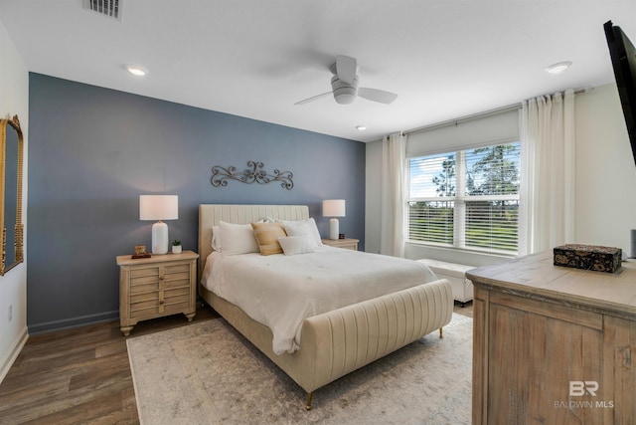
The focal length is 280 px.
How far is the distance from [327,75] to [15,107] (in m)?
2.71

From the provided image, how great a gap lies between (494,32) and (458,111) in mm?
1870

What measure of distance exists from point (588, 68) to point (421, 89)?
4.76ft

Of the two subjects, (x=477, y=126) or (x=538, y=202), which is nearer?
(x=538, y=202)

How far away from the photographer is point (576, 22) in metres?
1.98

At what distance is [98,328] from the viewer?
2984mm

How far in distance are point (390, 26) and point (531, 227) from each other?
9.52 feet

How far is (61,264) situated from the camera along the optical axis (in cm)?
294

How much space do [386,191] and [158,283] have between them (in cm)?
382

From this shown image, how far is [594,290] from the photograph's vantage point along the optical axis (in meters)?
0.89

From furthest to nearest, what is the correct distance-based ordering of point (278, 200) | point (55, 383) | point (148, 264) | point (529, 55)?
point (278, 200) → point (148, 264) → point (529, 55) → point (55, 383)

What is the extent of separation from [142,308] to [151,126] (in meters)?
2.08

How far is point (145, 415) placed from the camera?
1.74m

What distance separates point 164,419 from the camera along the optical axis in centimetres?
171

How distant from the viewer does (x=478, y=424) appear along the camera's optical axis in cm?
108

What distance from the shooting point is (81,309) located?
304cm

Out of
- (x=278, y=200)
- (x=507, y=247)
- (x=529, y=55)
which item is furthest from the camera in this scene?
(x=278, y=200)

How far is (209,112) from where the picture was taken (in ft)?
12.6

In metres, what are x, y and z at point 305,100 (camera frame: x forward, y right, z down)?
(3.10, -0.14, -1.23)

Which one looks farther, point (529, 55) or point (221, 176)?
point (221, 176)

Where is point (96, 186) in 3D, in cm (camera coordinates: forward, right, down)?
(311, -242, -28)

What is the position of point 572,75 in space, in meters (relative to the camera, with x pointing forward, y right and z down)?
(2.77, 2.49, -1.34)

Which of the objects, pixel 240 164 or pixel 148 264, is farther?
pixel 240 164
